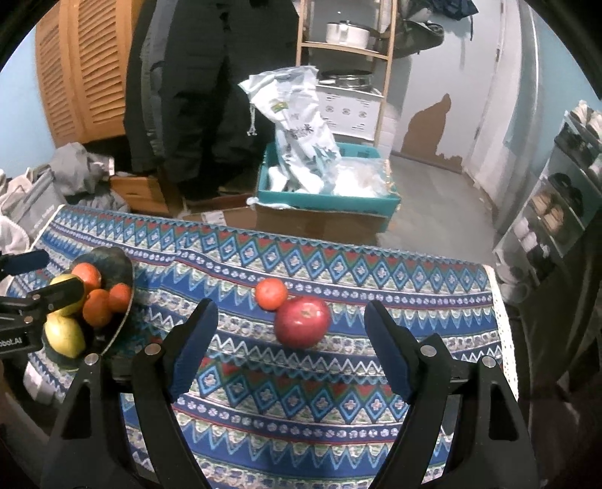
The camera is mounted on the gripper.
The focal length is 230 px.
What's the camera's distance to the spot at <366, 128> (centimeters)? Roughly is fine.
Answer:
Approx. 67cm.
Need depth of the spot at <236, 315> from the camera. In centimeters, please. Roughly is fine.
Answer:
Approx. 31cm.
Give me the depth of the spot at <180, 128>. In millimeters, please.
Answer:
Approx. 504mm.
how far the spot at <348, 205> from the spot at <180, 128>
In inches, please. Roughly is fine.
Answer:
Approx. 19in.
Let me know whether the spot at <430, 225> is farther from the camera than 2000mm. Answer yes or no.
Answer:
No.
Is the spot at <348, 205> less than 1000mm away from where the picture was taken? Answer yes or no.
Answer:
Yes.
